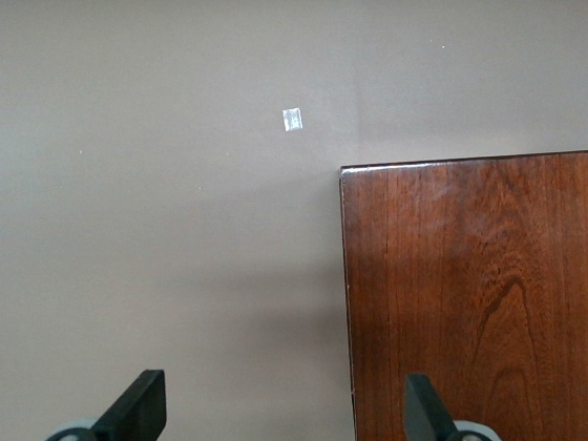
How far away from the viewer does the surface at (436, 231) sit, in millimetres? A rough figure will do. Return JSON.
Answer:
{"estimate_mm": 371}
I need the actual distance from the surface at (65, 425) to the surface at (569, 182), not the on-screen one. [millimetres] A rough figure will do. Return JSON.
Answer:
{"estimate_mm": 774}
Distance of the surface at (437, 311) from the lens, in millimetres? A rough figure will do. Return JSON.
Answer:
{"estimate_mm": 378}
